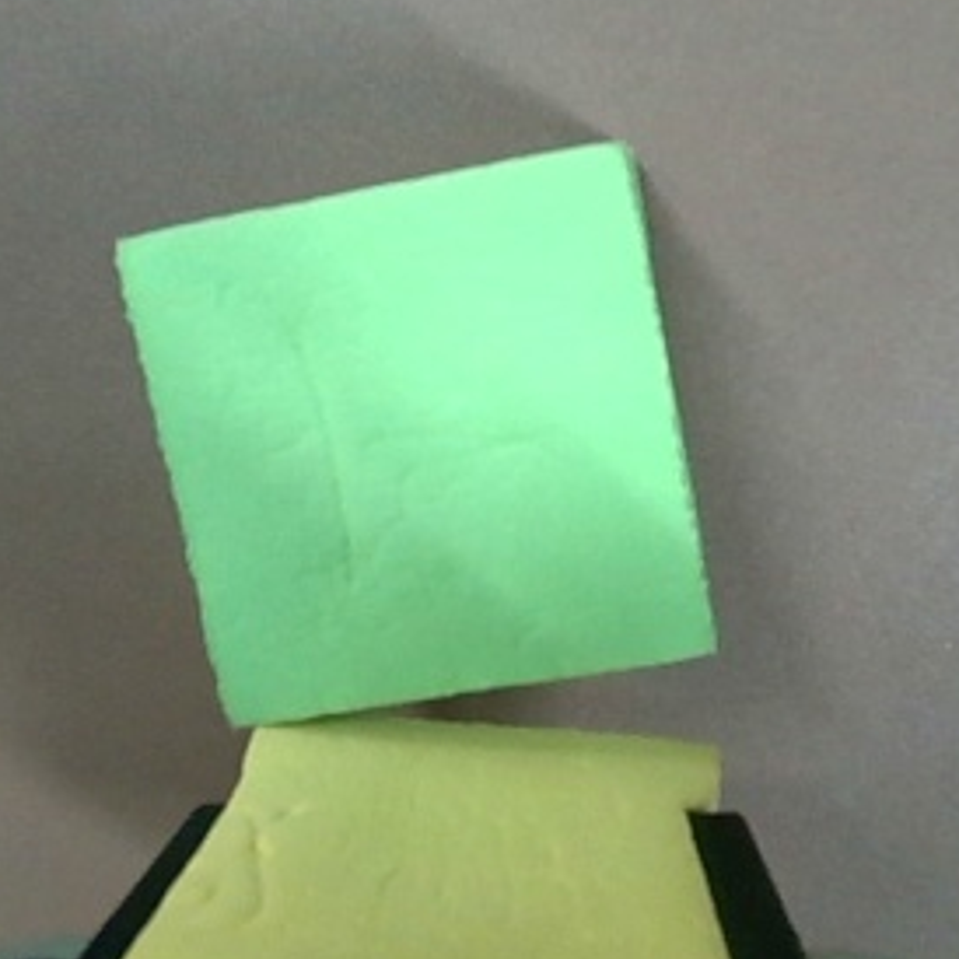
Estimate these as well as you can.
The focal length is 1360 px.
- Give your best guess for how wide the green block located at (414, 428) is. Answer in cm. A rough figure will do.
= 6
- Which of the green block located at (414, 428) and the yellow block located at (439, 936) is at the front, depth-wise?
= yellow block
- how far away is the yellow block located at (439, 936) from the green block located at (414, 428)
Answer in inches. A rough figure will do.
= 2
